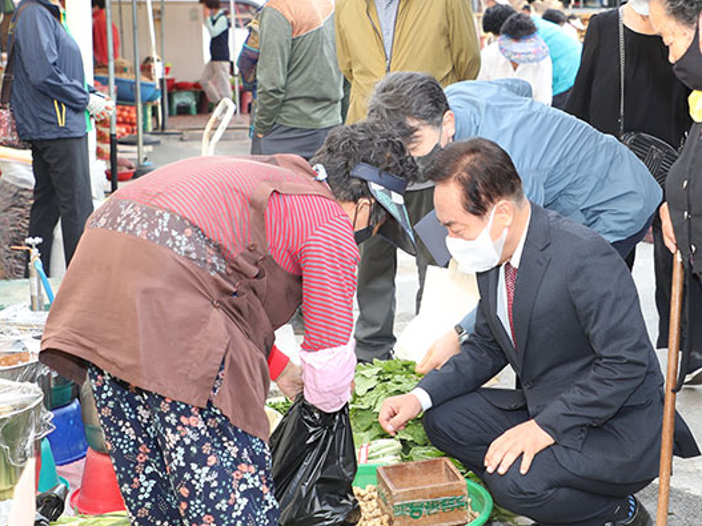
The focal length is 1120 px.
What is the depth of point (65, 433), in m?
4.195
